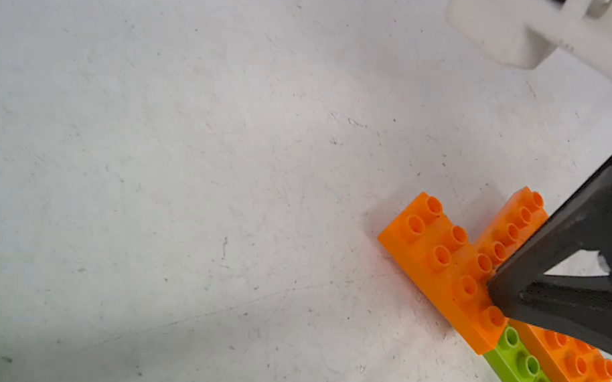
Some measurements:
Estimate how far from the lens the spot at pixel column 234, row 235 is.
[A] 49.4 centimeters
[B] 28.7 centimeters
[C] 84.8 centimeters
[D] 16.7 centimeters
D

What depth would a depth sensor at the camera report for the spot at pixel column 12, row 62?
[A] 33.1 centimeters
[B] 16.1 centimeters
B

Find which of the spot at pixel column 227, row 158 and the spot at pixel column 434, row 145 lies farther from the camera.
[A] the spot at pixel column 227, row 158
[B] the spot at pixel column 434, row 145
B

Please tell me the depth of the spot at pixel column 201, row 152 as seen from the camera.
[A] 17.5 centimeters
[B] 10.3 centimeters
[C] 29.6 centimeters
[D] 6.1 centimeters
A

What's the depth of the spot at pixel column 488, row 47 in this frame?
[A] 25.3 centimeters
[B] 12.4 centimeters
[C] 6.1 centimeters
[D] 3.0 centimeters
B

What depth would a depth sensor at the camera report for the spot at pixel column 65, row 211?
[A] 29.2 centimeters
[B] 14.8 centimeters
B

